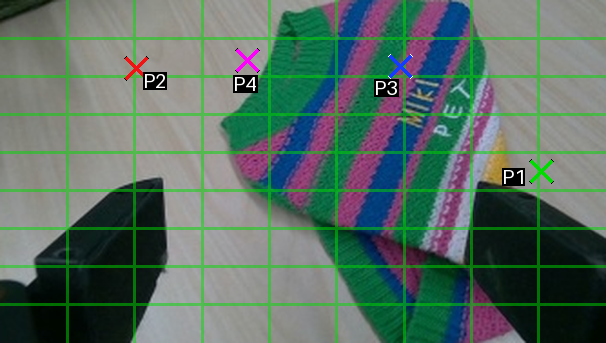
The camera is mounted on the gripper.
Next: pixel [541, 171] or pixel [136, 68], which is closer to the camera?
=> pixel [541, 171]
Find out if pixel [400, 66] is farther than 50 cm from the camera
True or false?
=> false
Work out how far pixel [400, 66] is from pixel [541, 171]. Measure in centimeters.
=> 9.8 cm
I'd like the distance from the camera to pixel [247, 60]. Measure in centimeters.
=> 26.8 cm
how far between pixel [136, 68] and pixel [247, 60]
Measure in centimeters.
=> 7.9 cm
